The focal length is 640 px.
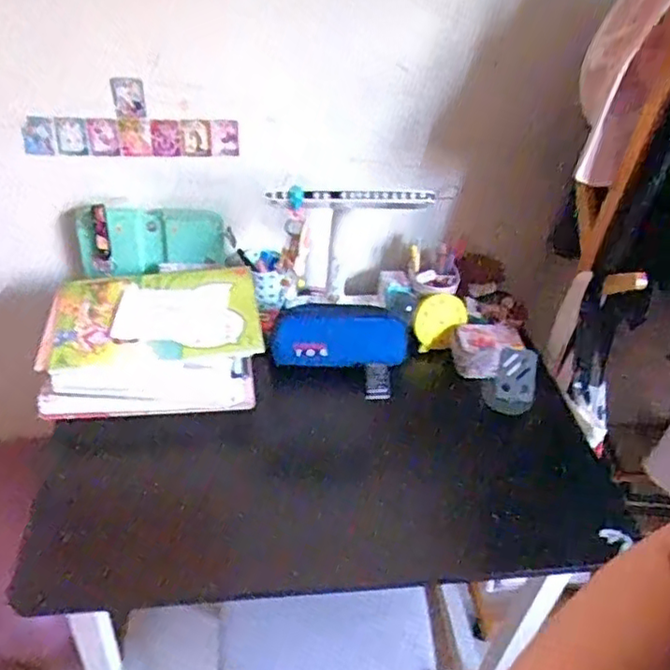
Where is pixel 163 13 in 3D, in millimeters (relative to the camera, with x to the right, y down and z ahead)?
(-237, -444, 882)

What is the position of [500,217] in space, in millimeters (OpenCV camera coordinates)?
(287, -204, 1109)

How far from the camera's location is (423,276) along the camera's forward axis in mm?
1145

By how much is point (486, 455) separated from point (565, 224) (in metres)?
0.43

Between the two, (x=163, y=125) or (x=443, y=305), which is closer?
(x=163, y=125)

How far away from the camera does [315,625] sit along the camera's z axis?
1042 mm

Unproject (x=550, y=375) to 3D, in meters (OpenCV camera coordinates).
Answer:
(0.369, 0.070, 1.093)

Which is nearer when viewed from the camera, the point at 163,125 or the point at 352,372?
the point at 163,125

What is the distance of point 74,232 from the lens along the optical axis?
1031 mm

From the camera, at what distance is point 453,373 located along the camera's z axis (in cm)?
111.2

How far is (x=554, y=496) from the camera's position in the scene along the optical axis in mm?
1075

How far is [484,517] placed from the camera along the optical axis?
3.386 ft

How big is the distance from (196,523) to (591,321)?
75.3cm

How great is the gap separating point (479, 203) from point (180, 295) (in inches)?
19.88

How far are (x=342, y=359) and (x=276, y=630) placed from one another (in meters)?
0.45

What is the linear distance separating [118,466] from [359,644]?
500 mm

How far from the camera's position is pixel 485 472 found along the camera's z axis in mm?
1047

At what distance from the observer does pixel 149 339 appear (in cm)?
93.0

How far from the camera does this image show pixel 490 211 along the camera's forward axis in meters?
1.05

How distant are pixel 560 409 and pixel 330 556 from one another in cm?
46.1

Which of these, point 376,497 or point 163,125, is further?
point 376,497
